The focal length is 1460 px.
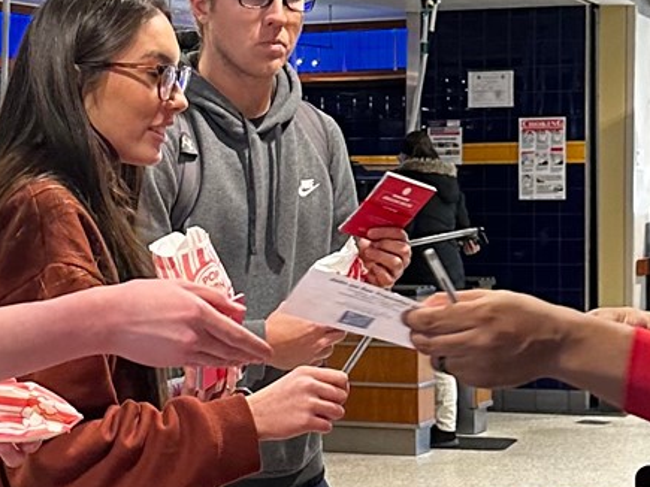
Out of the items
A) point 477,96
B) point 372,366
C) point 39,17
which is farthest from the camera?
point 477,96

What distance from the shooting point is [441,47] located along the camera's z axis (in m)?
11.9

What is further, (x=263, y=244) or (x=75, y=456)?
(x=263, y=244)

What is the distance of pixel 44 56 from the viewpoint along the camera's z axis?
7.14 ft

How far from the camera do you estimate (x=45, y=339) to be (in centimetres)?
153

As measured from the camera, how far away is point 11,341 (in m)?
1.52

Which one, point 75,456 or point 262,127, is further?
point 262,127

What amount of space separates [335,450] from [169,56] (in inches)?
279

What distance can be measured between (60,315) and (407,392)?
751 centimetres

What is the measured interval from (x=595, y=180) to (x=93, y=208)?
381 inches

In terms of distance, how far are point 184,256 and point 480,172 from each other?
9603 millimetres

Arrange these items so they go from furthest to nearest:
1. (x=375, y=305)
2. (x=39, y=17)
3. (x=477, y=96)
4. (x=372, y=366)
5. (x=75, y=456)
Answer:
(x=477, y=96), (x=372, y=366), (x=39, y=17), (x=75, y=456), (x=375, y=305)

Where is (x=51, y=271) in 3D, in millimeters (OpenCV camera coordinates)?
(-362, 37, 1938)

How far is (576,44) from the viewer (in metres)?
11.5

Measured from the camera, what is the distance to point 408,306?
63.1 inches

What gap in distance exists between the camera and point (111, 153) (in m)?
2.29

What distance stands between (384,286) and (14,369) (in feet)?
3.49

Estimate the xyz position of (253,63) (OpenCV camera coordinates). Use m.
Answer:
(-0.14, -0.34, 2.76)

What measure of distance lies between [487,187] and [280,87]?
891 centimetres

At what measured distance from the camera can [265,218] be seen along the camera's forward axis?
2715 millimetres

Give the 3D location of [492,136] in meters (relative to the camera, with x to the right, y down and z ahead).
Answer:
(1.34, -0.86, 11.67)

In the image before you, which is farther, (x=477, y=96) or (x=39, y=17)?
(x=477, y=96)

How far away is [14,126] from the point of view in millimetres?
2146
